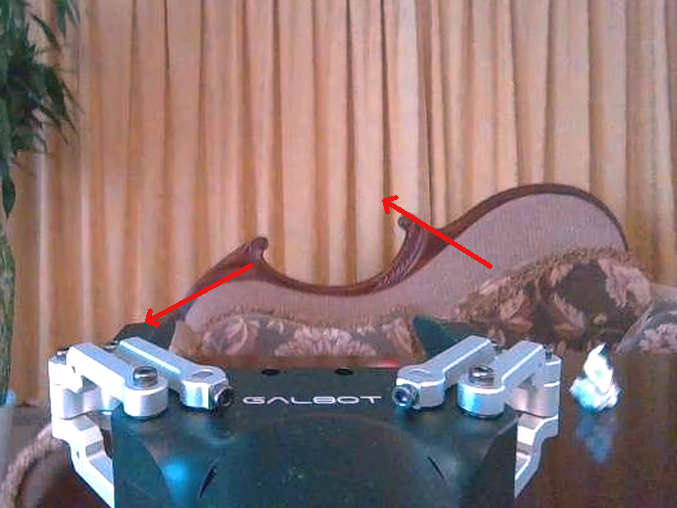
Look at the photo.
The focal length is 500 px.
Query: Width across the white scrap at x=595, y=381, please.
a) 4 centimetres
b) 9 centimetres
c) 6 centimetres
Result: a
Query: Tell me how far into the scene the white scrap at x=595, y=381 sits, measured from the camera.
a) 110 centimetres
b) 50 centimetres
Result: b
